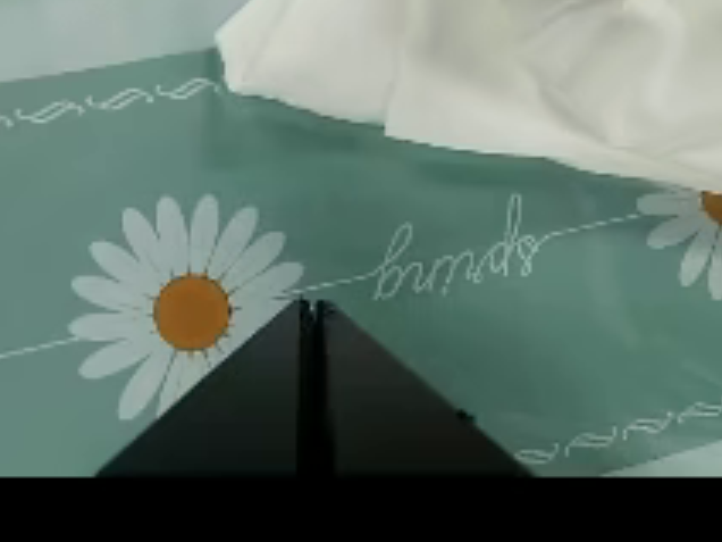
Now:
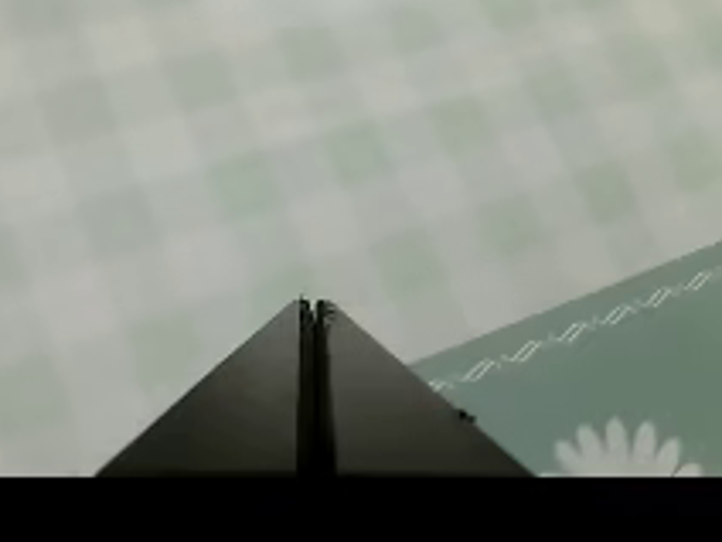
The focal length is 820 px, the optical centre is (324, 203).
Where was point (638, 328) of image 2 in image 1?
out of view
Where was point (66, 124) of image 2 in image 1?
out of view
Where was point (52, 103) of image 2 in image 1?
out of view
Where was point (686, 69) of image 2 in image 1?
out of view
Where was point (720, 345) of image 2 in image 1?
out of view
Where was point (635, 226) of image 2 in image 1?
out of view
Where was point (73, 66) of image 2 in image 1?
out of view
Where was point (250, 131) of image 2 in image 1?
out of view
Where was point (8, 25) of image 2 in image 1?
out of view
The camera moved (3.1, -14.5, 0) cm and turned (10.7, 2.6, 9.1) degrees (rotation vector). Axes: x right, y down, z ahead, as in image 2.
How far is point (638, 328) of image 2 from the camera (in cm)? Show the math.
Match in image 1: out of view, so can't triangulate
Depth by eye ≈ 51.8 cm
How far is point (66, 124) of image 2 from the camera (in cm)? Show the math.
Match in image 1: out of view, so can't triangulate
Depth by eye ≈ 48.7 cm
